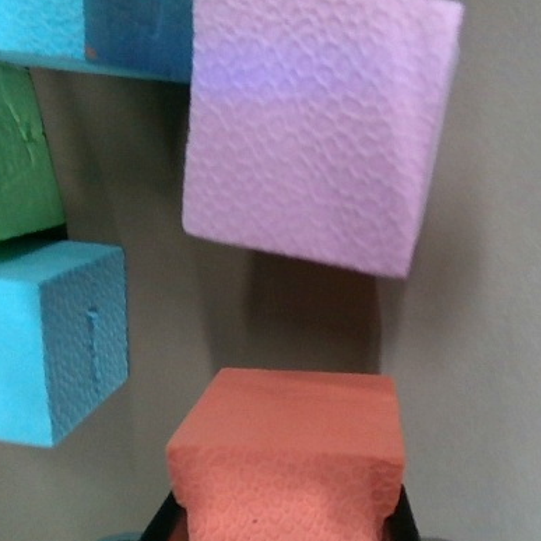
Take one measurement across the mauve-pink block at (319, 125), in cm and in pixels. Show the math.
Physical size ≈ 5.8 cm
Edges: (192, 109), (437, 140)
Apparent size = √((437 − 192)² + (140 − 109)²) = 247 px
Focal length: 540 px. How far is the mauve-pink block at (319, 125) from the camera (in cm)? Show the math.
Distance = focal length × physical size ÷ apparent size = 540 × 5.8 ÷ 247 = 12.7 cm
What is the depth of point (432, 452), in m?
0.215
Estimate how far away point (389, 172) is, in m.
0.124
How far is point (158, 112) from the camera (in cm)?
19.6
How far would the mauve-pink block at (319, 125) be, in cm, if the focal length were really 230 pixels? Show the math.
Distance = focal length × physical size ÷ apparent size = 230 × 5.8 ÷ 247 = 5.4 cm
